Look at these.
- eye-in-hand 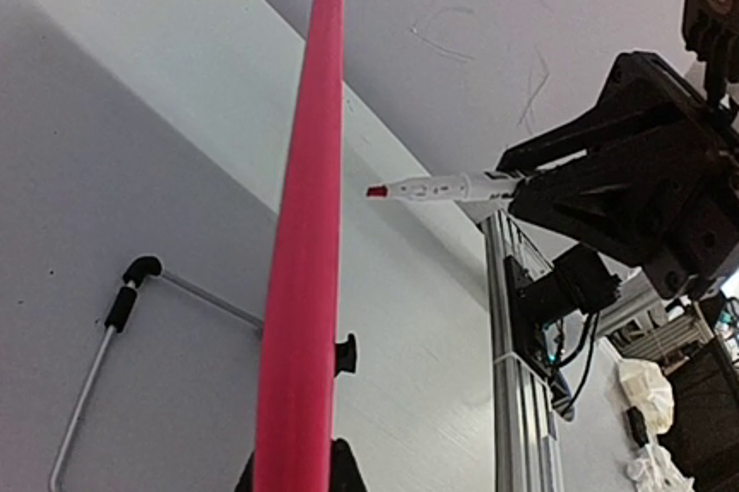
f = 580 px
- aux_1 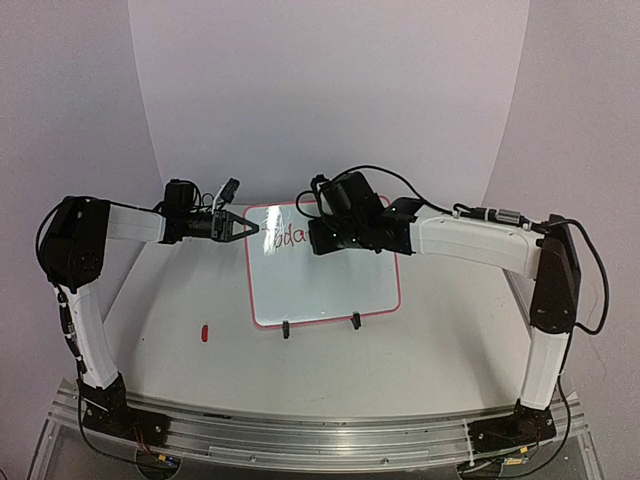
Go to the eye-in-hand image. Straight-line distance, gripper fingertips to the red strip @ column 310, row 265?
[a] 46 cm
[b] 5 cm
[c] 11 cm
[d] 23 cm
[b] 5 cm
